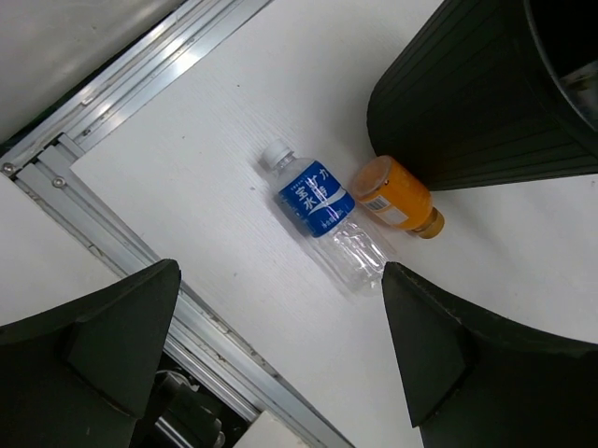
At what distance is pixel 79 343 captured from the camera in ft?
0.27

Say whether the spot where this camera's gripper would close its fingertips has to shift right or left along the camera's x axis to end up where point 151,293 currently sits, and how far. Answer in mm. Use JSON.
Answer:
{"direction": "left", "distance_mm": 42}

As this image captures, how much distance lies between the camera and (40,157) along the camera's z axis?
40.9 cm

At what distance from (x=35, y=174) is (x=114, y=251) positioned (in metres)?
0.12

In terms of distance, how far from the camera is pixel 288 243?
0.45m

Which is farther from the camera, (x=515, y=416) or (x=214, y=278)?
(x=214, y=278)

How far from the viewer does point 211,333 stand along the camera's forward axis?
42.8cm

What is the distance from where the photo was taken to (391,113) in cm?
40.7

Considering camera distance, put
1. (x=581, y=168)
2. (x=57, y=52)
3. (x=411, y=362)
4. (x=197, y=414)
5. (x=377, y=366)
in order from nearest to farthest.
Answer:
(x=411, y=362) → (x=581, y=168) → (x=197, y=414) → (x=57, y=52) → (x=377, y=366)

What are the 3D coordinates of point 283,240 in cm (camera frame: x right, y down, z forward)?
(-1.0, 1.6, 44.7)

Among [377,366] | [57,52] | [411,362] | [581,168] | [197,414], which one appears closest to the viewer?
[411,362]

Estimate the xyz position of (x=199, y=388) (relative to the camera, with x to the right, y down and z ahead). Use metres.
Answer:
(-0.106, 0.184, 0.417)

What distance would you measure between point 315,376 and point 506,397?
0.41 metres

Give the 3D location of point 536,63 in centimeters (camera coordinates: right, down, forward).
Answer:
(14.4, -9.7, 21.4)

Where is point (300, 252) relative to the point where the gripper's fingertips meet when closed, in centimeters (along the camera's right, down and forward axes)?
(1.6, 1.4, 30.2)

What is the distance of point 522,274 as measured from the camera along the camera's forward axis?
523 millimetres

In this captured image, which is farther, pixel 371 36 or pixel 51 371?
pixel 371 36

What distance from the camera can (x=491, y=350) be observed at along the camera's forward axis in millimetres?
67

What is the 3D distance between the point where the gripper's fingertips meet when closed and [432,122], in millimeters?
266

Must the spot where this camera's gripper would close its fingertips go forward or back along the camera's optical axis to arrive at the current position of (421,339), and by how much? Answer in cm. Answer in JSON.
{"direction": "back", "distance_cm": 4.6}

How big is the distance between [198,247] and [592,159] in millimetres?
366

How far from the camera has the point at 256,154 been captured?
445 millimetres

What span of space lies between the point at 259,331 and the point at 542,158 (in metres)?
0.33

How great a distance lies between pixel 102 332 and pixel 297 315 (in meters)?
0.37

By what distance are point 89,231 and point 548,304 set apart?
623 mm

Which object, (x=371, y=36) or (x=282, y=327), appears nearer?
(x=282, y=327)

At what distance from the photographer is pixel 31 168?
1.331 ft
